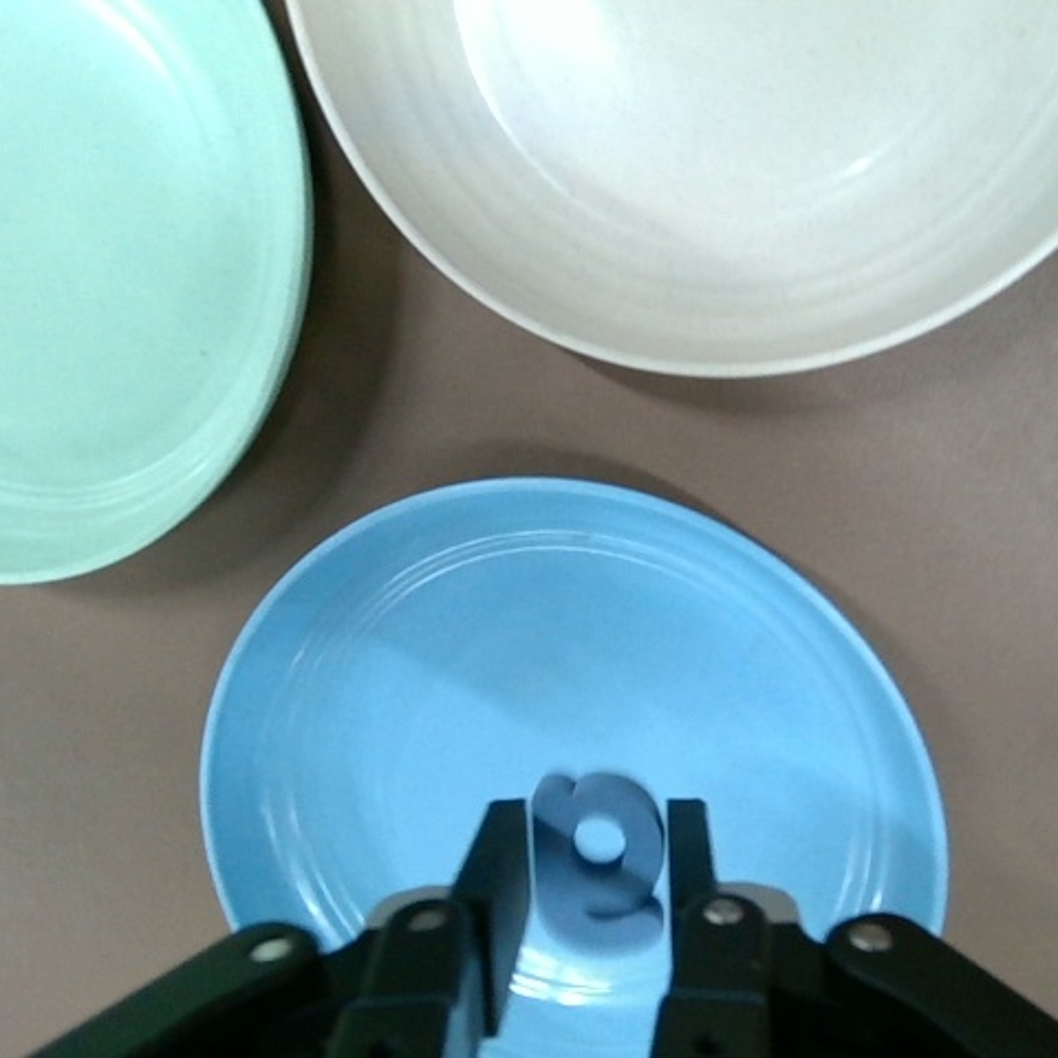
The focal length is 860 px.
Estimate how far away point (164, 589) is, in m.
0.251
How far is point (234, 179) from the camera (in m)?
0.214
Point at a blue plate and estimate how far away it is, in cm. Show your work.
Pixel: (494, 638)
Edges: (211, 717), (903, 702)
Span in pixels = √((903 − 211)² + (717 − 702)²) = 692 px
Actual span ≈ 17.9 cm
Distance from the camera = focal length × actual span ÷ span in pixels = 860 × 17.9 ÷ 692 = 22.2 cm
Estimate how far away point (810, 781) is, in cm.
22.6
